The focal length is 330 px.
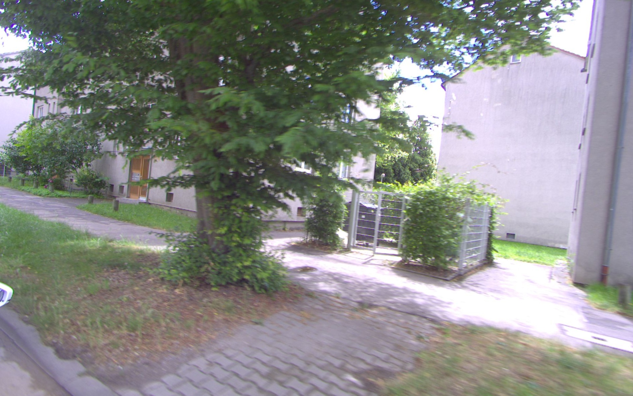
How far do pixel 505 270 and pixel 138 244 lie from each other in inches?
375

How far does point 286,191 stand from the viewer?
4.62 metres

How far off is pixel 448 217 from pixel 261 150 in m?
6.26

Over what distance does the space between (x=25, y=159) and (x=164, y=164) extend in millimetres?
11172

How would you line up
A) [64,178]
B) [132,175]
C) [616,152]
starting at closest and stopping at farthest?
[616,152], [132,175], [64,178]

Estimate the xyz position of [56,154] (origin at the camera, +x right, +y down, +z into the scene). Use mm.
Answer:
(-12752, -2438, 15893)

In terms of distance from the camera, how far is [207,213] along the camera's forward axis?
438cm

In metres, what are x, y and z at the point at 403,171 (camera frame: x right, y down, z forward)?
(15.09, -6.10, 57.78)

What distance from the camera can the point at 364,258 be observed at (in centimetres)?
827

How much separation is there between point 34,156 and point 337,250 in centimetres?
1780

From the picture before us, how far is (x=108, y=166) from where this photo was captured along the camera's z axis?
17.3 metres

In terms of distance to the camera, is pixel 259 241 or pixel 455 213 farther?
pixel 455 213

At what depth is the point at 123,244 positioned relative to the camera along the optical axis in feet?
20.9

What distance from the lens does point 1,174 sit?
27319 millimetres

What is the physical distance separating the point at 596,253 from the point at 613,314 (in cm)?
302

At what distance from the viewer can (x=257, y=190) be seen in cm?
442

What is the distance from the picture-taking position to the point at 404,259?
850cm

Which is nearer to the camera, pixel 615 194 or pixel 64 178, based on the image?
pixel 615 194

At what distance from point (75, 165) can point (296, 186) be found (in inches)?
686

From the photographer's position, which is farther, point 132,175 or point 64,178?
point 64,178

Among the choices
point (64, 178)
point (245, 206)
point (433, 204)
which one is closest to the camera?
point (245, 206)

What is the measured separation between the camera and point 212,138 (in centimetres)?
345

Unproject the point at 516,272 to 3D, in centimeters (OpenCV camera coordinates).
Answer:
(562, 179, 923)
